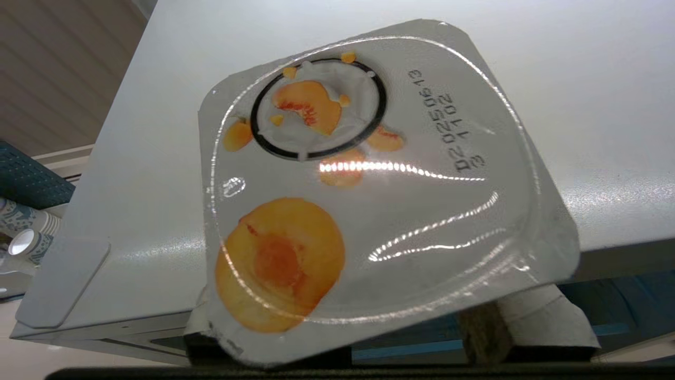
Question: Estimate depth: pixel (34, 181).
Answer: 68.2 centimetres

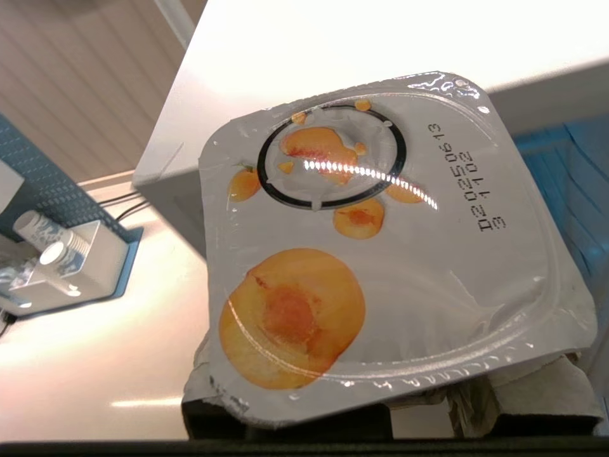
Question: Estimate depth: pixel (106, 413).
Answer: 75.8 centimetres

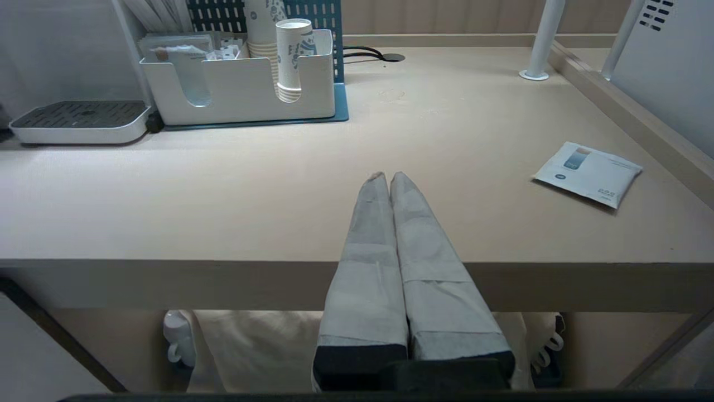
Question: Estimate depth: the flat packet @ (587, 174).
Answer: 46.8 centimetres

